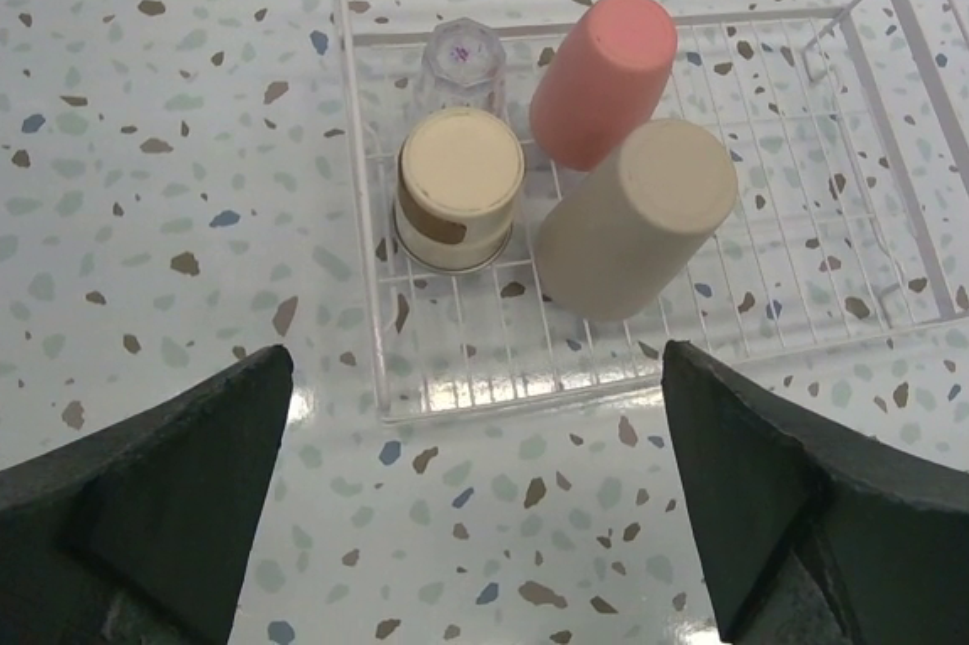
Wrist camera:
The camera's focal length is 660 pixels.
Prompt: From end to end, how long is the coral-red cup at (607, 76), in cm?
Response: Roughly 12cm

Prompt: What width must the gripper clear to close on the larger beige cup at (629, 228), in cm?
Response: Roughly 7cm

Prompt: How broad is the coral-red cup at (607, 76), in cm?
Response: Roughly 7cm

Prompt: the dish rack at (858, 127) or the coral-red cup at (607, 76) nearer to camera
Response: The coral-red cup

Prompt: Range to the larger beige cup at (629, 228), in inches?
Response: Roughly 12in

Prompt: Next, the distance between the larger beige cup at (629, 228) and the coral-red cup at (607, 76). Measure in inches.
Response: Roughly 4in

